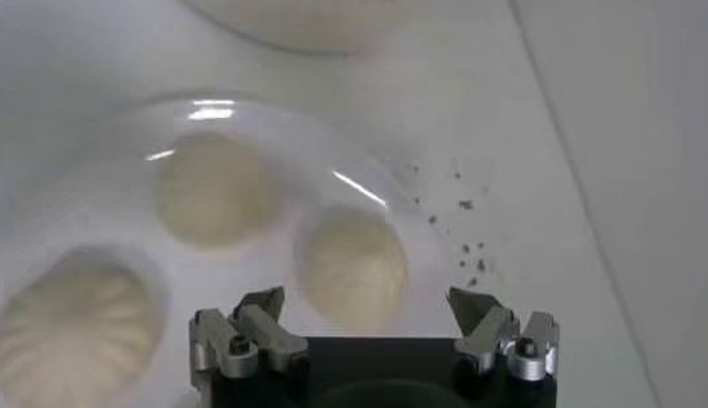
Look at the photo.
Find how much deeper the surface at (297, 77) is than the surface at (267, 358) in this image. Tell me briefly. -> Just about 0.230 meters.
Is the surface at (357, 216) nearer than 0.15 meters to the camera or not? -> no
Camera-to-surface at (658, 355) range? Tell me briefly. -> 0.407 meters from the camera.
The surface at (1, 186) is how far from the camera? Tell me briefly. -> About 0.275 meters from the camera.
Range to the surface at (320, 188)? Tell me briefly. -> Roughly 0.343 meters from the viewpoint.
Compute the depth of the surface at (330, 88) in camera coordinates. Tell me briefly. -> It's 0.392 meters away.
